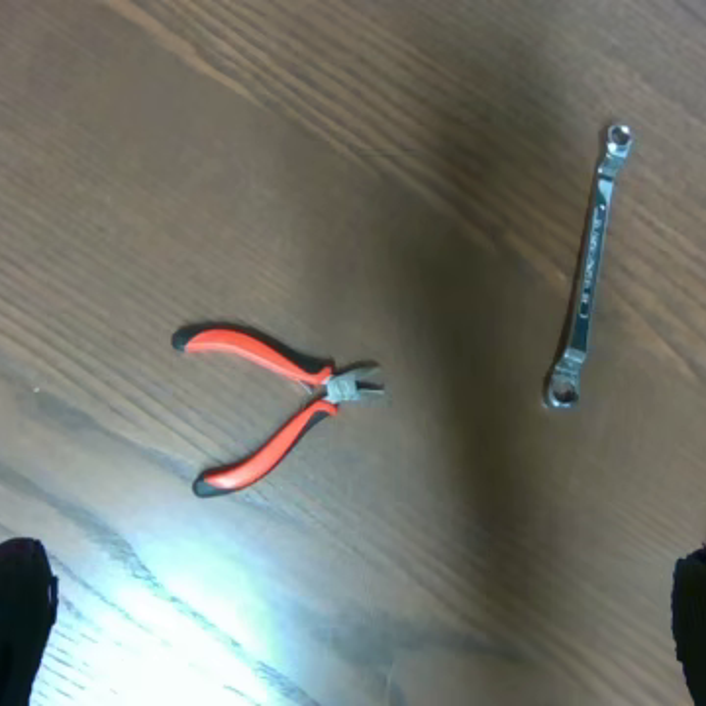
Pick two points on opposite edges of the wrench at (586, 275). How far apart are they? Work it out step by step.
Actual size ≈ 17.0 cm
Edges: (559, 407), (618, 123)
Apparent size = √((618 − 559)² + (407 − 123)²) = 290 px
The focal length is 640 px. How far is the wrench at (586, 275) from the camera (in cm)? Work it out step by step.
Depth = focal length × actual size ÷ apparent size = 640 × 17.0 ÷ 290 = 37.5 cm
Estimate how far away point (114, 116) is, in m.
0.342
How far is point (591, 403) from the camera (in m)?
0.354
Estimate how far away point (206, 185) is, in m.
0.343
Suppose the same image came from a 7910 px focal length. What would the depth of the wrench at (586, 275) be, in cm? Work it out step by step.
Depth = focal length × actual size ÷ apparent size = 7910 × 17.0 ÷ 290 = 463.7 cm
